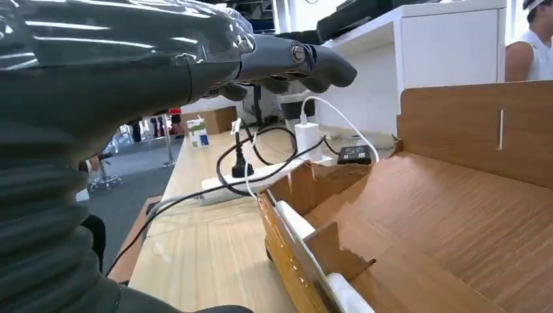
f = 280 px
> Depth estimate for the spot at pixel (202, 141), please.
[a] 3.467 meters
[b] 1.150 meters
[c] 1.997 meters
b
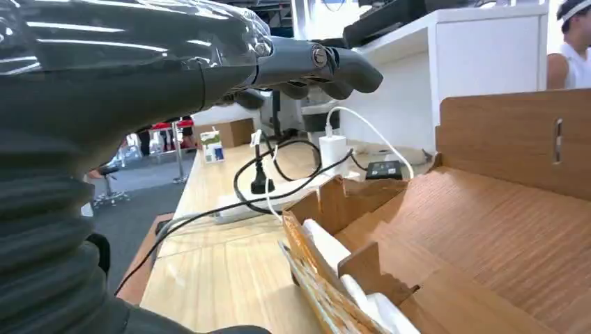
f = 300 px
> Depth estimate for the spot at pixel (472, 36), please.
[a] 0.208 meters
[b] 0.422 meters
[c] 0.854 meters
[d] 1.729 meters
b
